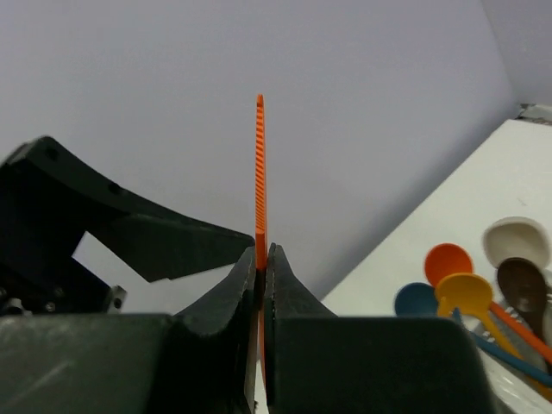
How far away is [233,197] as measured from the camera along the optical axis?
0.492 m

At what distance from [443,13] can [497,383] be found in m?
0.476

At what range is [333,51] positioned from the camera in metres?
0.454

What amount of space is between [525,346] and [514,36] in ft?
1.483

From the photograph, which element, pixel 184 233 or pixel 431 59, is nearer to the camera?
pixel 184 233

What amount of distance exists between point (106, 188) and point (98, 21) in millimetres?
291

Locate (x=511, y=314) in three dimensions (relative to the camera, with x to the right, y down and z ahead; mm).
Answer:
(189, 85, 272)

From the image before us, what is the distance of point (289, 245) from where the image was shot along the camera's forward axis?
1.817 feet

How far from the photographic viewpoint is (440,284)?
0.271 meters

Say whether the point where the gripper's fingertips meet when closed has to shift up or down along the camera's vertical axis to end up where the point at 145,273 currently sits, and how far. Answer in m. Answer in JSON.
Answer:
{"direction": "down", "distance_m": 0.019}

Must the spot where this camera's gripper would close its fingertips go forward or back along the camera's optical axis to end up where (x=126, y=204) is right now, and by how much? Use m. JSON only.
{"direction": "forward", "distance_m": 0.025}

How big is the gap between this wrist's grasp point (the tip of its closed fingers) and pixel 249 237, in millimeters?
40

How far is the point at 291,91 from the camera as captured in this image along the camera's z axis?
1.503 ft

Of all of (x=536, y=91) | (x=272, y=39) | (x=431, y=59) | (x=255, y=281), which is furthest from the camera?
(x=536, y=91)

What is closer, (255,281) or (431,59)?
(255,281)

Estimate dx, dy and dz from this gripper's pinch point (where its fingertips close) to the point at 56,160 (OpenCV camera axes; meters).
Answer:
(-0.101, -0.043, 0.013)

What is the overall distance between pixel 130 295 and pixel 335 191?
1.145 ft

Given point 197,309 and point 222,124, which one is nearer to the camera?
point 197,309

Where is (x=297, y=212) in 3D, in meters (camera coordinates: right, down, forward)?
(0.031, 0.005, 0.535)

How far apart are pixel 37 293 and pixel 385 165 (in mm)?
500

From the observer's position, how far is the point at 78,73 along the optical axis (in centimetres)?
37.7

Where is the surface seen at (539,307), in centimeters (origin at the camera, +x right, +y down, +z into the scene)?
(20.2, 7.6, 25.9)

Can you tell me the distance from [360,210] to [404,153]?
0.116 metres

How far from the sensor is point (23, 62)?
14.12 inches

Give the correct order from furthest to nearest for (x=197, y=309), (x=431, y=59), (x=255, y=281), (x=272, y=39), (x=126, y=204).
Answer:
(x=431, y=59)
(x=272, y=39)
(x=126, y=204)
(x=255, y=281)
(x=197, y=309)

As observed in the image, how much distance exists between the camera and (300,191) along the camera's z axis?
1.710ft

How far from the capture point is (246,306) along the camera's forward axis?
0.084 meters
